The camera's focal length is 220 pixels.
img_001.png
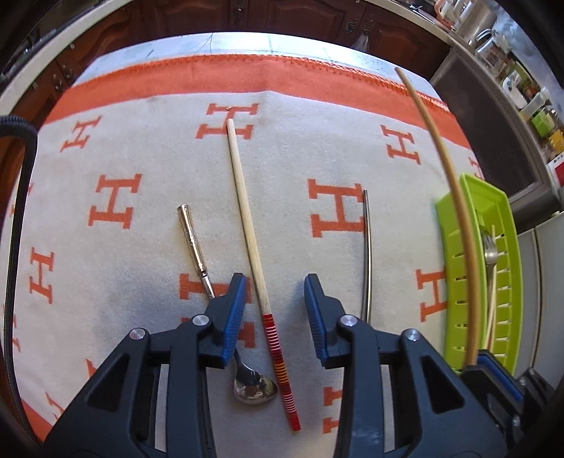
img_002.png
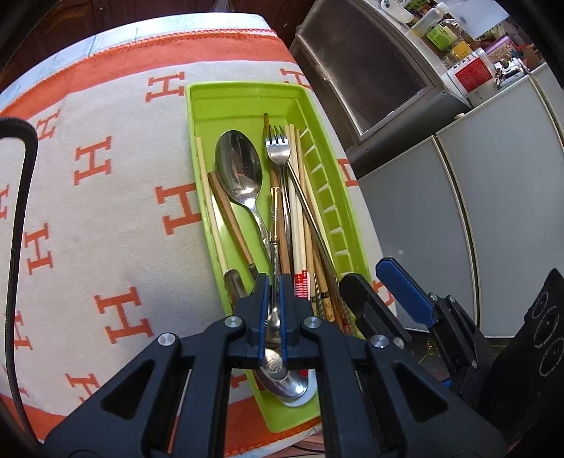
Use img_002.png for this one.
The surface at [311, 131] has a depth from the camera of nineteen centimetres.
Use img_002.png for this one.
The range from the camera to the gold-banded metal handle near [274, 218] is eighteen centimetres.
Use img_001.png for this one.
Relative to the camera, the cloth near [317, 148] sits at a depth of sixteen centimetres.
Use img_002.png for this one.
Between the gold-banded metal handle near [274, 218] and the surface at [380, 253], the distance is thirteen centimetres.
